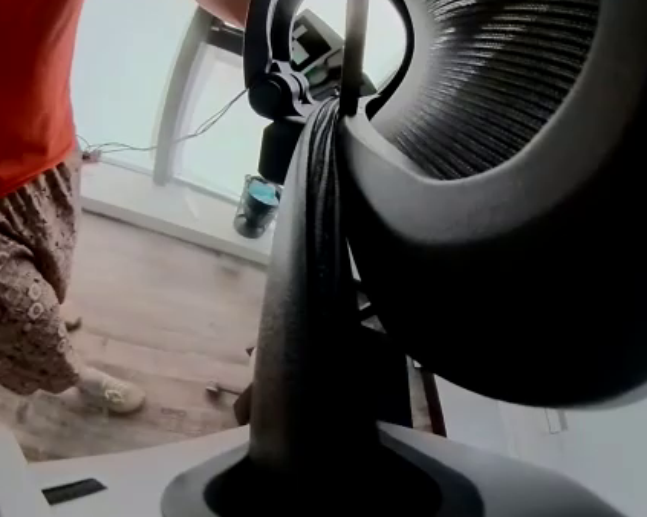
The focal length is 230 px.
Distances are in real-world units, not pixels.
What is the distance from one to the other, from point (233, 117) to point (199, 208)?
1.623 feet

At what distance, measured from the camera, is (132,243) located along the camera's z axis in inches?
36.67

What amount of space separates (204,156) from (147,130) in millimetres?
321

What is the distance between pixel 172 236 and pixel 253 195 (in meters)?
0.463

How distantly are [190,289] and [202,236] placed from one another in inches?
11.26

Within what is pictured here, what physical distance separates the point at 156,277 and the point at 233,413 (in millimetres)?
677

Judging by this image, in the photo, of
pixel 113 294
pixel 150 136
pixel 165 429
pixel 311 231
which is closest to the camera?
pixel 311 231

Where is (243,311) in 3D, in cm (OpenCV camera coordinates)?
(-38.4, 24.6, 105.7)

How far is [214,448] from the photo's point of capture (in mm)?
59

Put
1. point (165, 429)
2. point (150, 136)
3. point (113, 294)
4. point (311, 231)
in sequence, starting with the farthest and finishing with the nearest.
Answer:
point (150, 136), point (113, 294), point (165, 429), point (311, 231)

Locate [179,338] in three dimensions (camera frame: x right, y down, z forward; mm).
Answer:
(-588, 308, 814)

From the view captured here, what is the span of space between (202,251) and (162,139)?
59.2cm

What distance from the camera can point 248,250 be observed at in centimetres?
121.3

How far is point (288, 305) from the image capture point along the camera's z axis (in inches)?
3.14

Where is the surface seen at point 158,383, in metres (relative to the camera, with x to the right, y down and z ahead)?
(-0.612, 0.432, 0.662)

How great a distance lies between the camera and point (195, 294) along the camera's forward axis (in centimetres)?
97.0

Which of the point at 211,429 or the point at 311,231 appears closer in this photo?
the point at 311,231

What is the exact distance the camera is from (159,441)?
535 millimetres

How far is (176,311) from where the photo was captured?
0.877 m

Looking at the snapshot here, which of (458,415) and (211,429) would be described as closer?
(211,429)

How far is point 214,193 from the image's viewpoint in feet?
4.099

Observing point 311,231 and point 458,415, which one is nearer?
point 311,231

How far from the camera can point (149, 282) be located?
88.2cm
